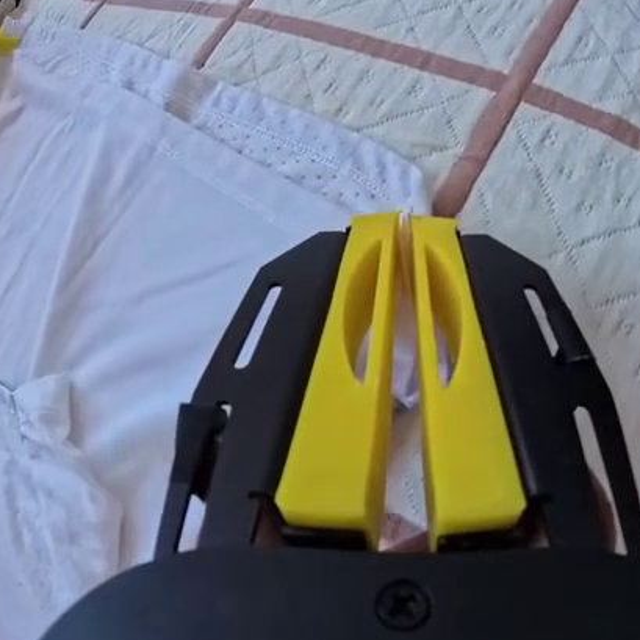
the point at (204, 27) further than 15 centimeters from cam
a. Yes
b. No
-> a
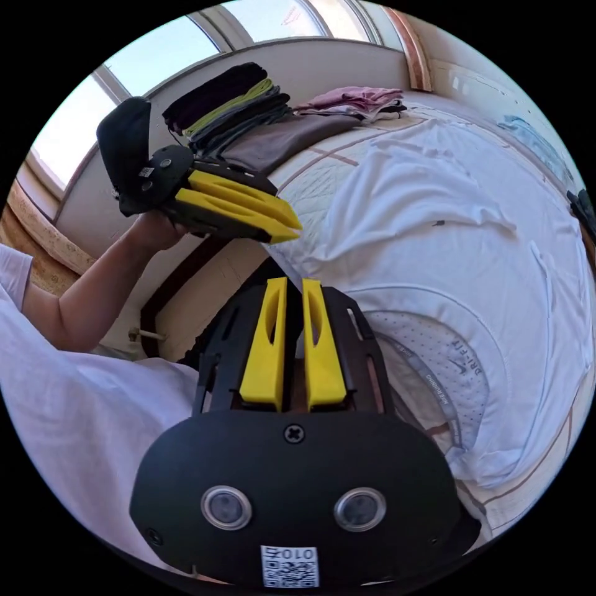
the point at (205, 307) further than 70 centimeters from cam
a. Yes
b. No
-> a
